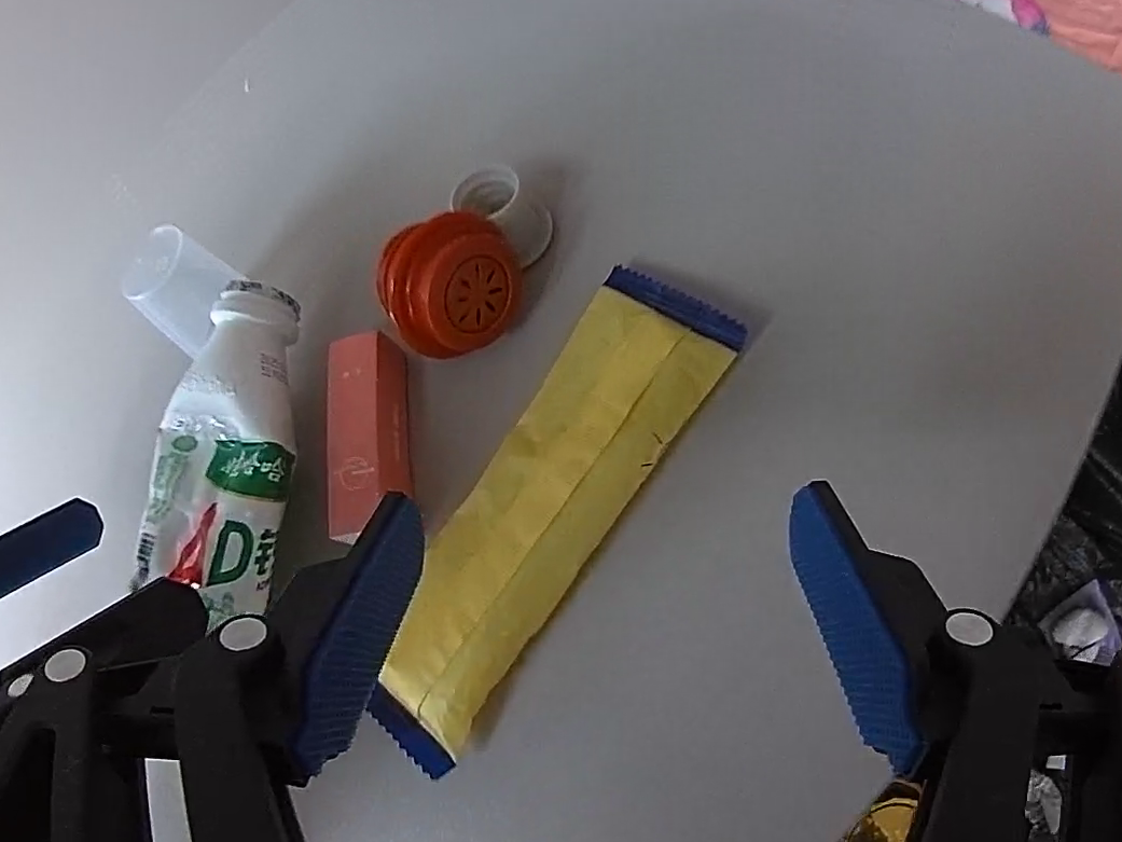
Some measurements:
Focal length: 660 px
Moving the yellow blue-edged wrapper toward the orange ribbed cap seen at 454,284: up or down, as seen in the picture?
Answer: Up
Is the width of the orange ribbed cap seen at 454,284 small enough for fingers that open to 3 cm?
Answer: No
